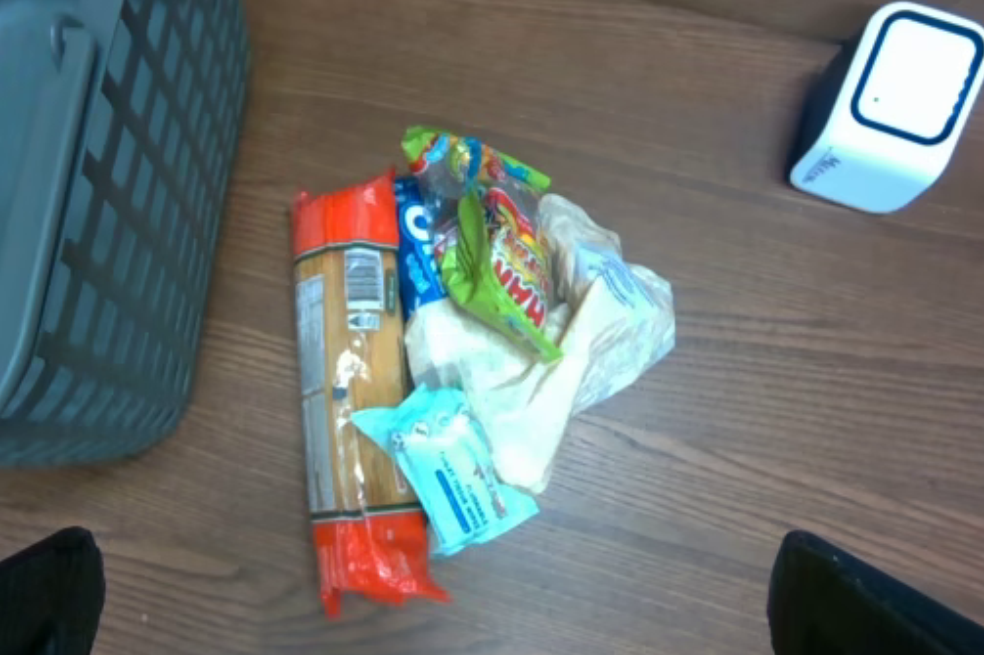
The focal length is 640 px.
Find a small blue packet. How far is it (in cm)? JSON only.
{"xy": [429, 431], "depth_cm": 39.1}
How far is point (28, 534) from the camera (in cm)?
43.8
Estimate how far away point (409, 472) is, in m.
0.397
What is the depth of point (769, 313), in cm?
48.6
